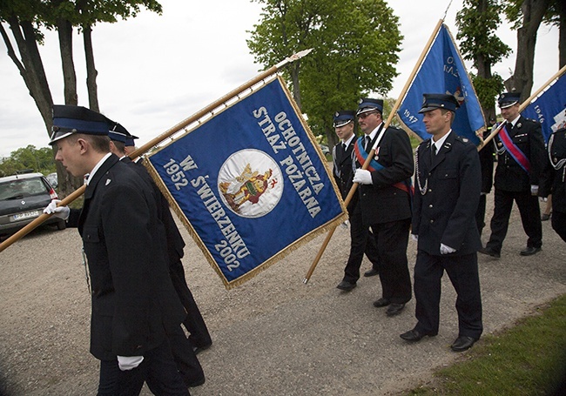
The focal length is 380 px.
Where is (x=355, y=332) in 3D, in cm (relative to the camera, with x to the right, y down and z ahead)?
(69, 129, 365)

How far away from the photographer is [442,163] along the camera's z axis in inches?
128

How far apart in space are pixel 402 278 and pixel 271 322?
145 cm

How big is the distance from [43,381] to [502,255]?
5.59 meters

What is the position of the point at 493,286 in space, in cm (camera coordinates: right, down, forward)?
(237, 100, 432)

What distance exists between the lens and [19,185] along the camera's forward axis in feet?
36.2

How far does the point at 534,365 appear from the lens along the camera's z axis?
2.82 meters

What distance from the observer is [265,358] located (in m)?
3.39

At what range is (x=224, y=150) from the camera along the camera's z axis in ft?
11.2

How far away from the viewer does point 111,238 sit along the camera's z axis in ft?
6.28

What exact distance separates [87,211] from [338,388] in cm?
216

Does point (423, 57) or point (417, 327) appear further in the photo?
point (423, 57)

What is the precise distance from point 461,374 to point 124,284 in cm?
245

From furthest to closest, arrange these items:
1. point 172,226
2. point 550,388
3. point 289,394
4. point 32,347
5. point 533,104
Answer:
point 533,104 → point 32,347 → point 172,226 → point 289,394 → point 550,388

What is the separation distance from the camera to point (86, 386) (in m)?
3.30

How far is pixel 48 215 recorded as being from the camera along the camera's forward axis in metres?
2.83

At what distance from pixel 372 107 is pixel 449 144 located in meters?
1.13

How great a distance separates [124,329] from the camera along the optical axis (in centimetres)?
192

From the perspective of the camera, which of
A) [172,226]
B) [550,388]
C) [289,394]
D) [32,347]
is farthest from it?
[32,347]

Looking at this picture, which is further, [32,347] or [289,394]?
[32,347]

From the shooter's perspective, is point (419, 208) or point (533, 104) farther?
point (533, 104)

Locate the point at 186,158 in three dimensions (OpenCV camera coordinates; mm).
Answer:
(-838, -341, 3334)

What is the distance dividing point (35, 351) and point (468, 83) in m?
5.99
